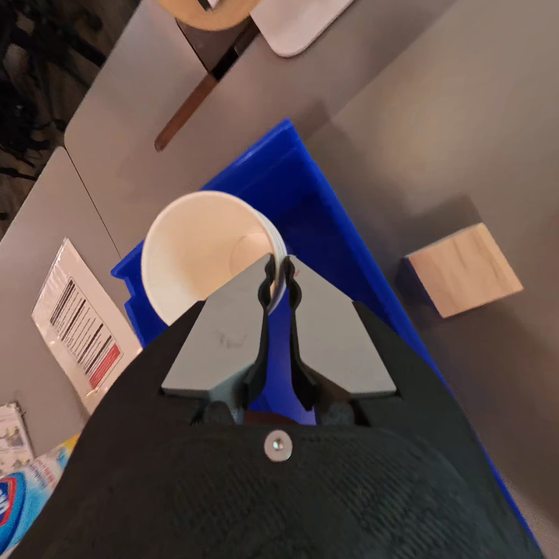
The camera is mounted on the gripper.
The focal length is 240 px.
[request] Say the depth of the blue bin at (320, 215). In m, please. Roughly is fine.
[reply] about 0.25 m
[request] I want to know how far the blue bin at (320, 215) is from the spot at pixel (40, 63). In m, please. Roughly is fine.
[reply] about 2.33 m
[request] How far are the spot at pixel (496, 218) and the spot at pixel (557, 328) from each other, in m? Roughly is fine.
[reply] about 0.10 m
[request] How far does the spot at pixel (158, 92) lie from the point of view of this shot, in m? Roughly is fine.
[reply] about 0.32 m
[request] Find the real distance, not the image one, between the spot at pixel (228, 99) and the spot at pixel (10, 138). In m, please. Roughly is fine.
[reply] about 2.44 m
[request] Which is closer to where the photo was taken from, the spot at pixel (228, 99) or the spot at pixel (40, 63)?
[reply] the spot at pixel (228, 99)
[request] Give me the range from the camera to the spot at pixel (133, 260). In m, please. Roughly is fine.
[reply] about 0.23 m
[request] The spot at pixel (557, 328) is how far from the camera, in m? Roughly is fine.
[reply] about 0.19 m
